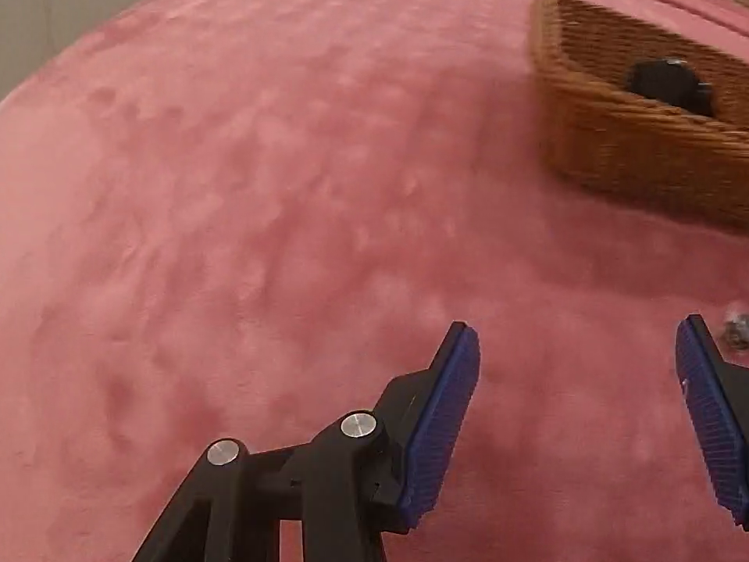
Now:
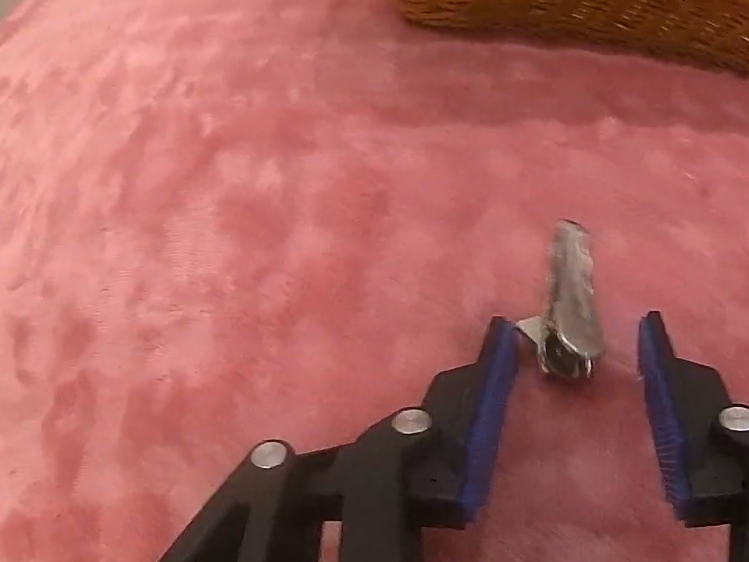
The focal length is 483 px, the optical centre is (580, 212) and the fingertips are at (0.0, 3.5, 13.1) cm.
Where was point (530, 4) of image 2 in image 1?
[671, 179]
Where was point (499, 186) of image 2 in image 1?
[647, 359]
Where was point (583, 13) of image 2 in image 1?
[713, 193]
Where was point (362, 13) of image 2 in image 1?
[510, 153]
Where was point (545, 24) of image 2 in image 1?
[679, 199]
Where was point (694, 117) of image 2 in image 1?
out of view
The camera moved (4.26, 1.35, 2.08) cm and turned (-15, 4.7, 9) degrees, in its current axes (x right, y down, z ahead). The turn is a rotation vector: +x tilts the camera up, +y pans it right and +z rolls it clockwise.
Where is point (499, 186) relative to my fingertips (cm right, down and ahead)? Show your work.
In image 1: (647, 359)
Lens distortion: small
With the camera's turn undone = (647, 359) rotated by (15, -4.7, -9) degrees = (616, 219)
Parallax in x = 616 − 499 = 117 px
Pixels from centre = 616 − 580 = 36 px
Depth = (focal length × move right − pixels from centre × move ahead) / parallax = (483 × 4.26 − 36 × 2.08) / 117 = (2057.58 − 74.88) / 117 = 1982.7 / 117 = 16.9 cm
Right of the camera = (x − centre x) × depth / focal length = (499 − 580) × 16.9 / 483 = -2.8 cm
Down from the camera = (y − centre y) × depth / focal length = (186 − 212) × 16.9 / 483 = -0.9 cm
Offset = (right, down, depth) − fingertips = (-2.8, -0.9, 16.9) − (0.0, 3.5, 13.1) = (-2.8, -4.4, 3.8) cm
If I closed now, would that point be between the fingertips? no
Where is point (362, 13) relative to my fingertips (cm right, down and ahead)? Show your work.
In image 1: (510, 153)
Lens distortion: too large to triangulate
Estimated depth ≈ 21.0 cm
Right of the camera ≈ -10.9 cm
Down from the camera ≈ -10.0 cm
Offset = (right, down, depth) − fingertips = (-10.9, -10.0, 21.0) − (0.0, 3.5, 13.1) = (-10.9, -13.5, 7.9) cm
If I closed now, would that point be between the fingertips? no
